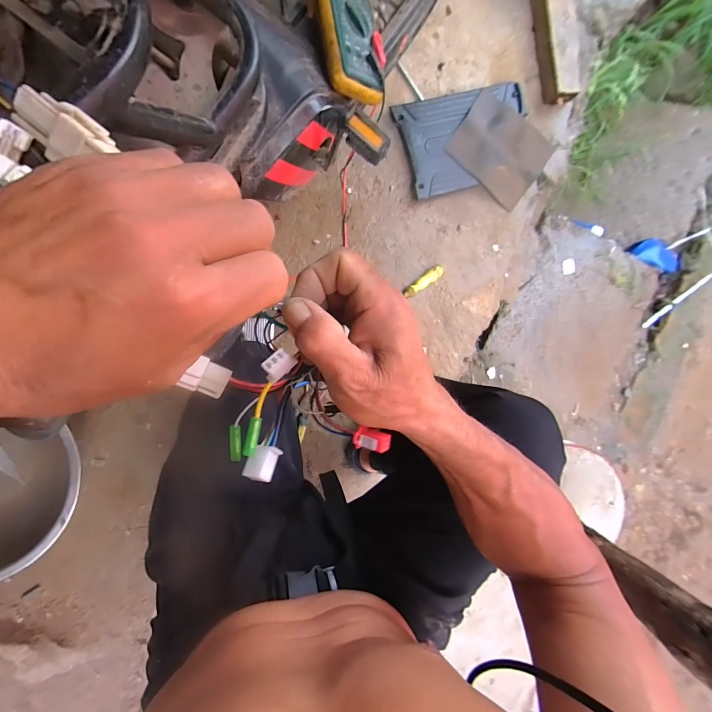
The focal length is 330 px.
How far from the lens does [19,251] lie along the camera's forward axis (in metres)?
0.10

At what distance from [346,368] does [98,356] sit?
0.11 meters

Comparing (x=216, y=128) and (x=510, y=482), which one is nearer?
(x=510, y=482)

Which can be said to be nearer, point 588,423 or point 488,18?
point 488,18

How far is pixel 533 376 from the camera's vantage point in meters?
1.12

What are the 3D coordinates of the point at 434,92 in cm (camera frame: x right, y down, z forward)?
(19.5, -65.3, 80.9)

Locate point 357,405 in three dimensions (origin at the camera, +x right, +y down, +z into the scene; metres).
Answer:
(0.001, 0.029, 0.191)

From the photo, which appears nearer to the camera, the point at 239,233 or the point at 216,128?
the point at 239,233

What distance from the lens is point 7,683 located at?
65.7 centimetres

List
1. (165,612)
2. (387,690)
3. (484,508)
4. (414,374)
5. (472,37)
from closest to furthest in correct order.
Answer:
(414,374), (387,690), (484,508), (165,612), (472,37)

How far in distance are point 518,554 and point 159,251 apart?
334mm

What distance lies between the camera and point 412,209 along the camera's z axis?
811 millimetres

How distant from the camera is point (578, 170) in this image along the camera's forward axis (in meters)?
1.24

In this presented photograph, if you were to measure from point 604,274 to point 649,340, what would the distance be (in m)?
0.34

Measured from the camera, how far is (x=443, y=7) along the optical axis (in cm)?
79.9

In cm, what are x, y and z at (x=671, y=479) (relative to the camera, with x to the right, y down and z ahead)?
(119.9, 47.1, 124.2)

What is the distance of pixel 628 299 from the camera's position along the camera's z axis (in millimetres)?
1195

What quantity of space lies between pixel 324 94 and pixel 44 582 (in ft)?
3.53

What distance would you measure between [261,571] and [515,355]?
1001mm

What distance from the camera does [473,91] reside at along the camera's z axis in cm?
81.4

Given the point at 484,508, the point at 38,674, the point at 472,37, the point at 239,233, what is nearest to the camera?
the point at 239,233

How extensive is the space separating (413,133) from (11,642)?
140.2 cm

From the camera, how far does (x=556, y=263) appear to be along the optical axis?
111.6 centimetres
